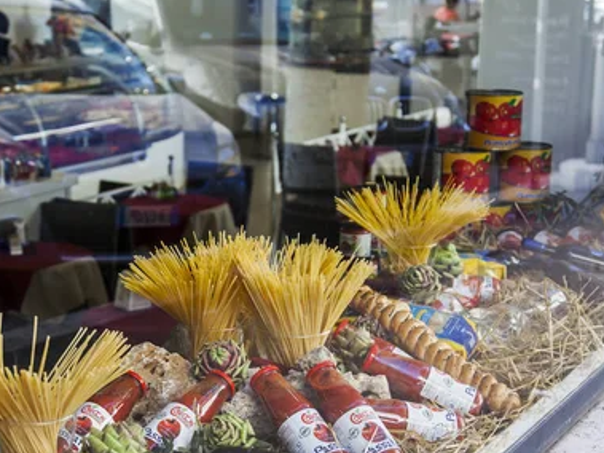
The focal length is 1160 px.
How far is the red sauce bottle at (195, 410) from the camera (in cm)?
169.5
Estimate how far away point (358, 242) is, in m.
2.279
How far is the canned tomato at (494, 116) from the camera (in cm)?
292.2
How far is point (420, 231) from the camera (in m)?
2.332
